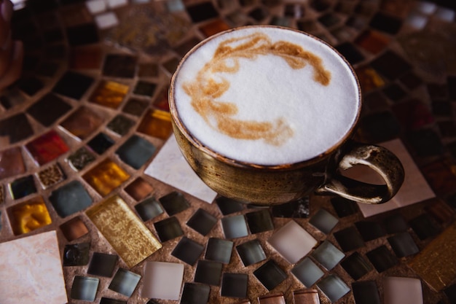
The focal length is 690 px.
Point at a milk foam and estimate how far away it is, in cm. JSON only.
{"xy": [272, 100], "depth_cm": 35.7}
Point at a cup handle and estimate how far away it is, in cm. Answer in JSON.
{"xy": [361, 188], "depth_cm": 36.1}
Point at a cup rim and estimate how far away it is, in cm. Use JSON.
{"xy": [251, 165], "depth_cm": 33.2}
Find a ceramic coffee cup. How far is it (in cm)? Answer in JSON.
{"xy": [267, 170], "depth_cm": 33.2}
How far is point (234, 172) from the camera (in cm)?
33.9
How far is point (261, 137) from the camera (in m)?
0.345
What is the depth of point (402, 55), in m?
0.464
